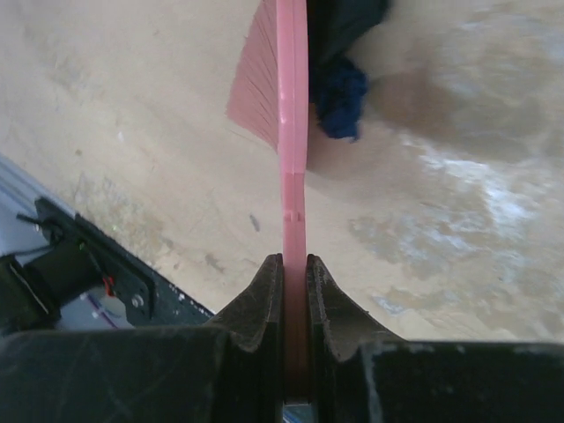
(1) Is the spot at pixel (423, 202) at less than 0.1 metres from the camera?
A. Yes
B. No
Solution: B
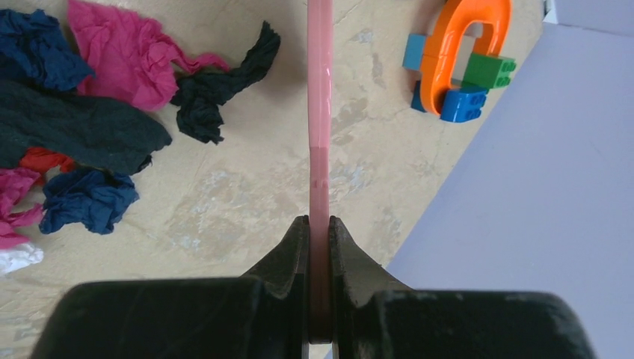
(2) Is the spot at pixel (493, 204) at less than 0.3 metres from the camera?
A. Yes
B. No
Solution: B
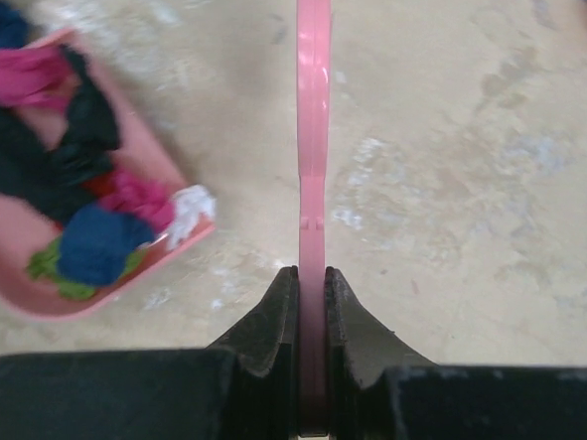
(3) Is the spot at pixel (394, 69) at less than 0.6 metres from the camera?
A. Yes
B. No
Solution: A
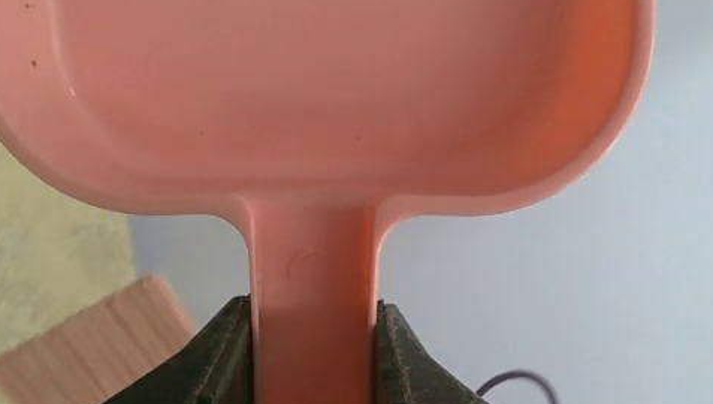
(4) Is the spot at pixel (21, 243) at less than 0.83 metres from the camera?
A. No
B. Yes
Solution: B
